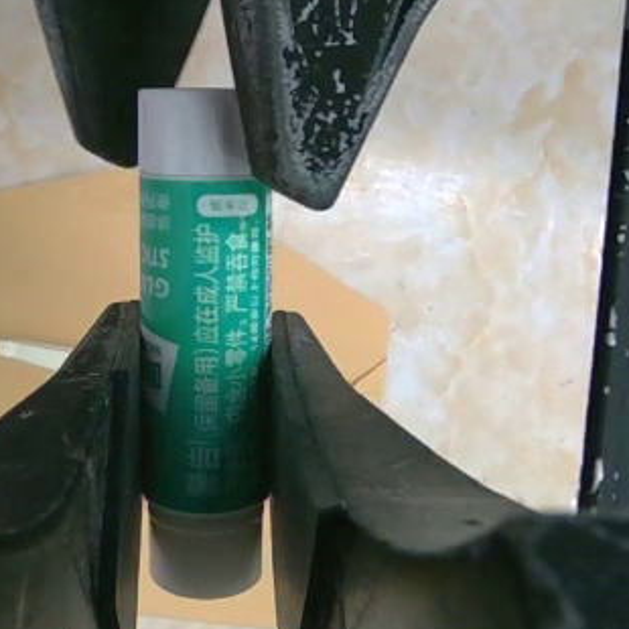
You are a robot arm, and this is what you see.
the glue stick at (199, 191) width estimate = 0.7 inches
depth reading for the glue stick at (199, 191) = 4.6 inches
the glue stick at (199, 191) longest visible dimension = 2.8 inches
